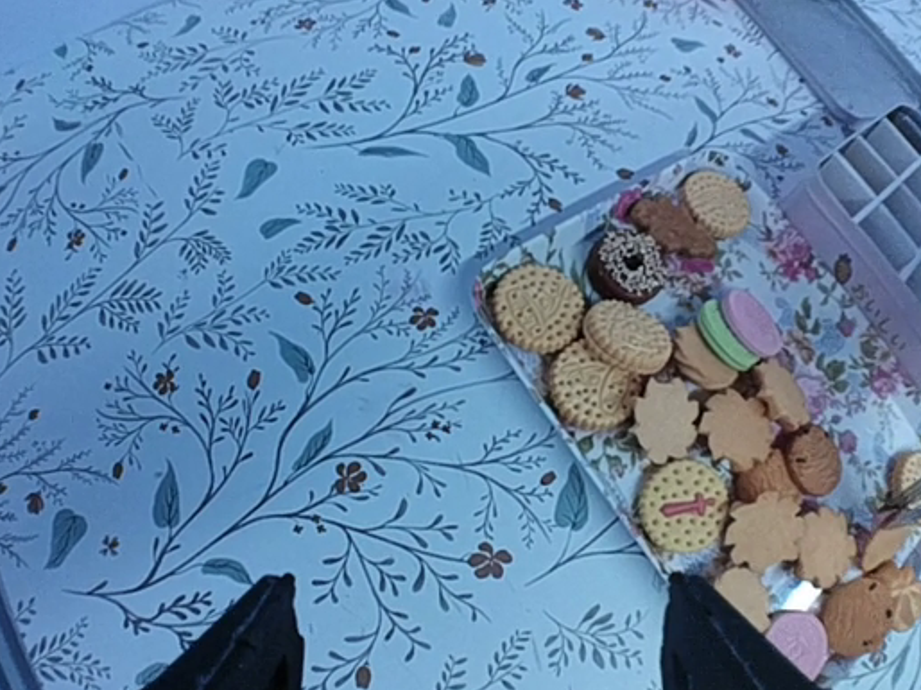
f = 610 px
how wide would u say the golden cookie at (590, 393) is
Tell me briefly.
Answer:
The golden cookie at (590, 393): about 44 mm.
How long would a straight line from the flower-patterned rectangular tray at (862, 396) to the golden cookie at (590, 393) be? Tell me briefly.
Answer:
Looks like 187 mm.
